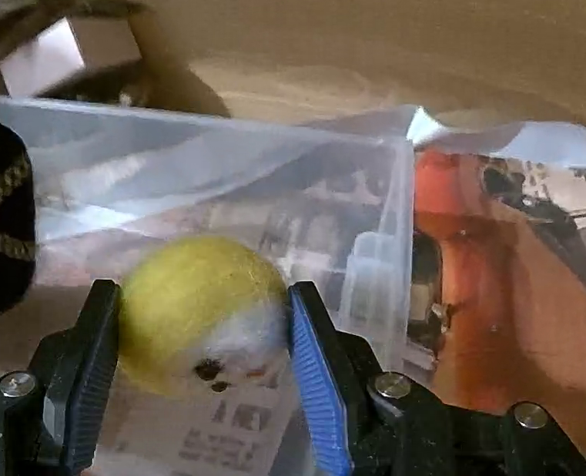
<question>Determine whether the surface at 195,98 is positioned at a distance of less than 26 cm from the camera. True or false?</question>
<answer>False</answer>
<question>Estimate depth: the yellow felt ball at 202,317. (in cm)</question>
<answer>10.3 cm</answer>
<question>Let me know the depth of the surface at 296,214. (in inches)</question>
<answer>10.7 in</answer>
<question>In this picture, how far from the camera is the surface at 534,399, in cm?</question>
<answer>19.9 cm</answer>
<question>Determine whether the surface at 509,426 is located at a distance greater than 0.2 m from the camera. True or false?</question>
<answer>False</answer>
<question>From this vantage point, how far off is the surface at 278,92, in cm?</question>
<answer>32.1 cm</answer>
